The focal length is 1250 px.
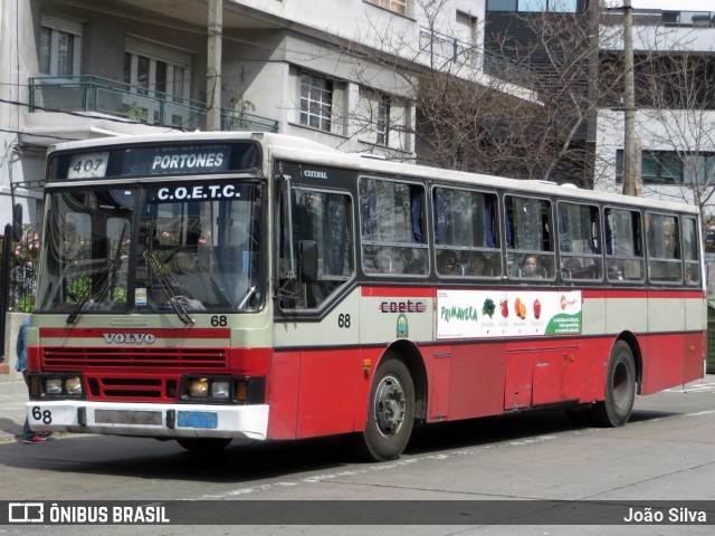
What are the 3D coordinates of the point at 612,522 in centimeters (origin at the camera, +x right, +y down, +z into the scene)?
(186, 185, 909)

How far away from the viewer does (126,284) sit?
11.1 m

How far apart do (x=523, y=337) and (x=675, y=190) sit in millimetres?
34977

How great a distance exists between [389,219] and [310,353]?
77.3 inches

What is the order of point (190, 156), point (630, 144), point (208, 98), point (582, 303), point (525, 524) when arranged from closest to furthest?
1. point (525, 524)
2. point (190, 156)
3. point (582, 303)
4. point (208, 98)
5. point (630, 144)

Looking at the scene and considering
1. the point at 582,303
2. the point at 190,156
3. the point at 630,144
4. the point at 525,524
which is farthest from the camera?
the point at 630,144

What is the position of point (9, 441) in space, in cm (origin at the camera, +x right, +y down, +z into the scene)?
(-405, 202, 1454)

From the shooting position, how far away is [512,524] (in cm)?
893

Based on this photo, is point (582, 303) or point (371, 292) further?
point (582, 303)

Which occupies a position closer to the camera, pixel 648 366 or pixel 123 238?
pixel 123 238

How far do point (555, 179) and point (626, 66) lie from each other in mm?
6015

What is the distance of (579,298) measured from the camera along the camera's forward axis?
51.0ft

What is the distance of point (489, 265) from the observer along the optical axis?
45.6 feet

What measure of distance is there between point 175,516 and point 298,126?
70.8 feet

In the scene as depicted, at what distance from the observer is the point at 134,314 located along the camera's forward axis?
10.9 meters

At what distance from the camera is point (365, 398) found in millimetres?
11820

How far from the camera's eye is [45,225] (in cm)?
1173

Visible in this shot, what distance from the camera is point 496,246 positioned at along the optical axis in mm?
14023

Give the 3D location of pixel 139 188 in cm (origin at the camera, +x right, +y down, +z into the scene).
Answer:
(-196, -72, 1123)

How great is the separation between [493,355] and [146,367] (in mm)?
4516

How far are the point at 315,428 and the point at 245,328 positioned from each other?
1258 mm

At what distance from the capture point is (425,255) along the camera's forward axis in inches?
507
